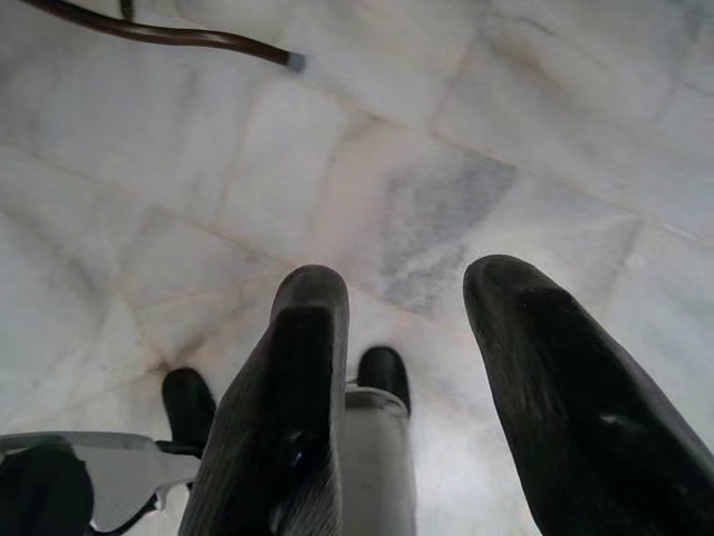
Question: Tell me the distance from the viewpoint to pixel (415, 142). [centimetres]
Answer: 64.7 centimetres.

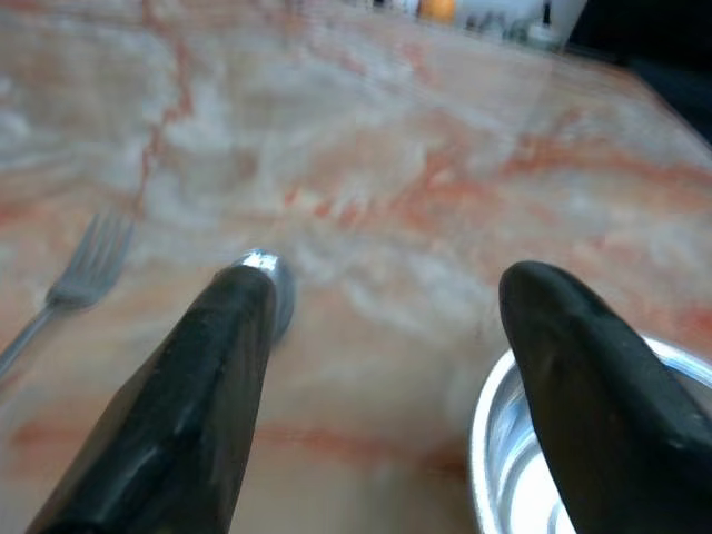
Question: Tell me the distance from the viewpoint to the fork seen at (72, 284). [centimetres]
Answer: 21.0 centimetres.

